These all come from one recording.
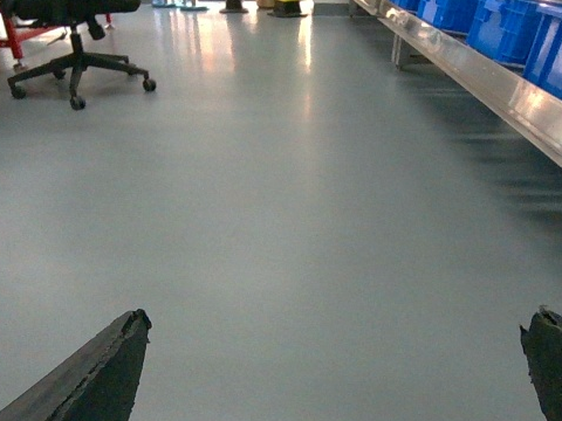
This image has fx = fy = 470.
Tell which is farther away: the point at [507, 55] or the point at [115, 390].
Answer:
point at [507, 55]
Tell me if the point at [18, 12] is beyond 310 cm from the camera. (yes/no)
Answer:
No.
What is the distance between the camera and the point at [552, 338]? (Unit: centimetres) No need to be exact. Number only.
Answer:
9
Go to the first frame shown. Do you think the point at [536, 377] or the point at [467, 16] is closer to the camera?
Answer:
point at [536, 377]
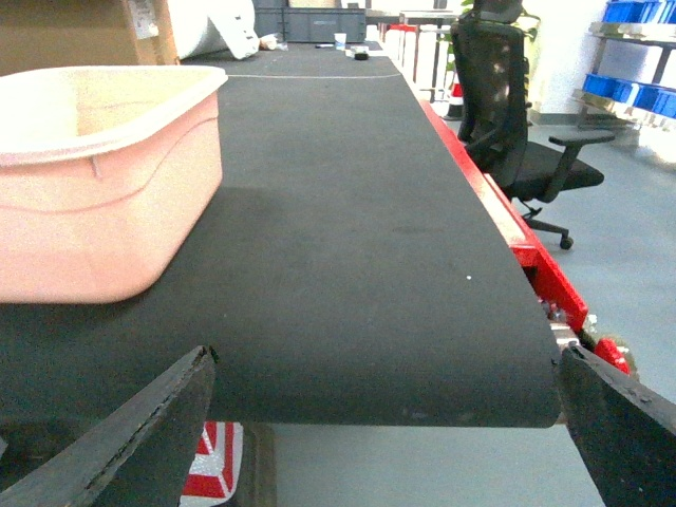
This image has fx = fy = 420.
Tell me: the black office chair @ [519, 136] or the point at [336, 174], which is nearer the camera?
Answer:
point at [336, 174]
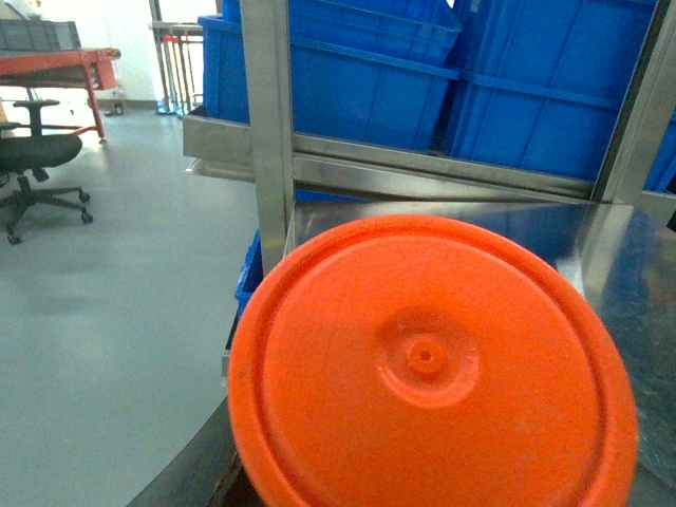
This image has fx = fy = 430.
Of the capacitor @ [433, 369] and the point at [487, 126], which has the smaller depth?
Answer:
capacitor @ [433, 369]
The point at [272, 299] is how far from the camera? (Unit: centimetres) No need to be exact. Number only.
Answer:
7
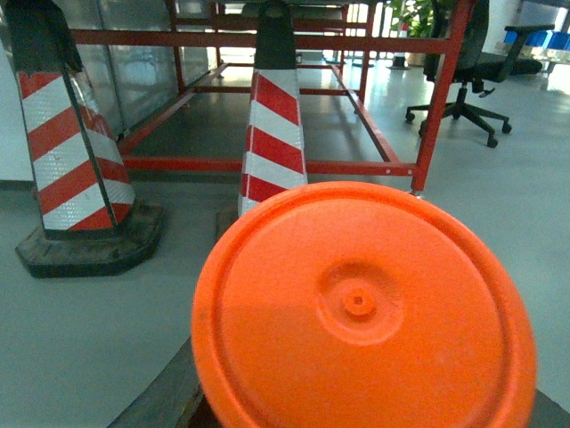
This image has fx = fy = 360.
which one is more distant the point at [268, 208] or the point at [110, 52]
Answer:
point at [110, 52]
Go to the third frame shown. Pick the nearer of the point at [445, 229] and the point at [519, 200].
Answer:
point at [445, 229]
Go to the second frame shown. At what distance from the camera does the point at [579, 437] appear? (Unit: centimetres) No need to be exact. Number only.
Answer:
9
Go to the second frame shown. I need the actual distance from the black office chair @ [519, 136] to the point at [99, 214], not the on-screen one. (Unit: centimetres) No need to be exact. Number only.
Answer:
159
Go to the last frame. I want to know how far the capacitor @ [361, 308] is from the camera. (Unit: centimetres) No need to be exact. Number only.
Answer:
7
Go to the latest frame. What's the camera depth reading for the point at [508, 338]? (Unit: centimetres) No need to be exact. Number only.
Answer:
6
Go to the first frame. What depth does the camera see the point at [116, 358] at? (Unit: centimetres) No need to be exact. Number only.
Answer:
9
